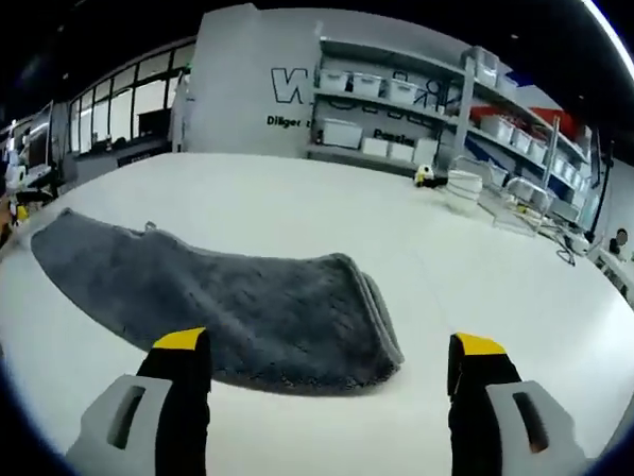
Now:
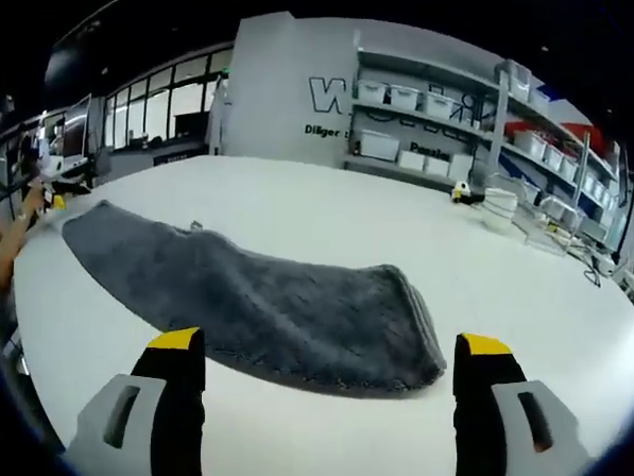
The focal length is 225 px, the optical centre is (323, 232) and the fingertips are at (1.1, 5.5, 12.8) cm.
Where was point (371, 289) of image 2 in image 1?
[321, 280]
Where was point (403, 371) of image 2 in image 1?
[355, 367]
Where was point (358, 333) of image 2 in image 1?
[306, 327]
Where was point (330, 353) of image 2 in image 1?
[276, 350]
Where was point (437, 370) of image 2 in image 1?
[391, 365]
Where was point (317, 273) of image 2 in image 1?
[264, 267]
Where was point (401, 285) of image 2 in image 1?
[352, 274]
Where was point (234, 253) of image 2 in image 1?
[183, 251]
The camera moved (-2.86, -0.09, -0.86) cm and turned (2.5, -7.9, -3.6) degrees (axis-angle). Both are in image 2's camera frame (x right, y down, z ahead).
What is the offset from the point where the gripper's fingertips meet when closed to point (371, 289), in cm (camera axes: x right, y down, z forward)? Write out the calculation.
Same point in image 1: (321, 280)
Lens distortion: too large to triangulate
Depth by eye ≈ 25.1 cm
Right of the camera ≈ 5.6 cm
Down from the camera ≈ 6.6 cm
Offset = (right, down, depth) − fingertips = (5.6, 6.6, 25.1) − (1.1, 5.5, 12.8) = (4.5, 1.1, 12.3) cm
Between the fingers? no
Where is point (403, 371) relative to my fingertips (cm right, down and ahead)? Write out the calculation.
Same point in image 1: (355, 367)
Lens distortion: too large to triangulate
Depth by eye ≈ 15.8 cm
Right of the camera ≈ 6.8 cm
Down from the camera ≈ 11.9 cm
Offset = (right, down, depth) − fingertips = (6.8, 11.9, 15.8) − (1.1, 5.5, 12.8) = (5.7, 6.4, 3.0) cm
Between the fingers? no
